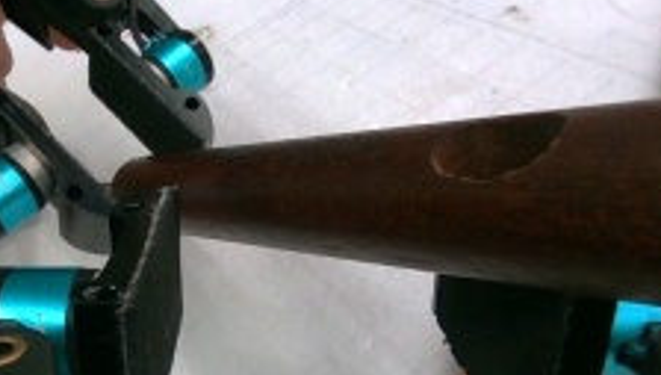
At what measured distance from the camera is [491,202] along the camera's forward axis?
0.066 m

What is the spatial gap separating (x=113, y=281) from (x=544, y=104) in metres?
0.188

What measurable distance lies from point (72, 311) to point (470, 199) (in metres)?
0.046

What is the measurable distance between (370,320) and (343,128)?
0.291 feet

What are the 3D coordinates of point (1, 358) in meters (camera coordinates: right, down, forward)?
(-0.033, 0.017, 0.060)

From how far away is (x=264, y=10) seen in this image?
1.106 feet

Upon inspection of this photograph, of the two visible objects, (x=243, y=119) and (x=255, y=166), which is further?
(x=243, y=119)

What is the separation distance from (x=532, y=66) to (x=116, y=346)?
21.0 cm

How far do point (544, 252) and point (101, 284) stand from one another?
4.8 centimetres

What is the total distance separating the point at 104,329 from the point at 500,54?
0.217 m

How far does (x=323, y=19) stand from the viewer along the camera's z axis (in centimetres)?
31.3

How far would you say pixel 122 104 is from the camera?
15.0 centimetres

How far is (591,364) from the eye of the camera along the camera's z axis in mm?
75

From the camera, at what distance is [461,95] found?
244 millimetres

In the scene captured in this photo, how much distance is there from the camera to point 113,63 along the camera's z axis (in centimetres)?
14.3

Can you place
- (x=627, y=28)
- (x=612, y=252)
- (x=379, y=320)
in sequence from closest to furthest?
(x=612, y=252), (x=379, y=320), (x=627, y=28)

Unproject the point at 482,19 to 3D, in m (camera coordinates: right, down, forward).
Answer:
(0.061, -0.069, 0.276)

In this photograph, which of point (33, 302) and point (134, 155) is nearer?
point (33, 302)

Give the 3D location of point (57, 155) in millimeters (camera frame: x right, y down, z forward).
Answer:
(-57, -7, 129)

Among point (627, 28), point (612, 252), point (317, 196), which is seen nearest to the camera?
point (612, 252)

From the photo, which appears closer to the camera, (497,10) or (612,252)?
(612,252)

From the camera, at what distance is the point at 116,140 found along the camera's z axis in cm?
28.7

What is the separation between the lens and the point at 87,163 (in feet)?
0.916
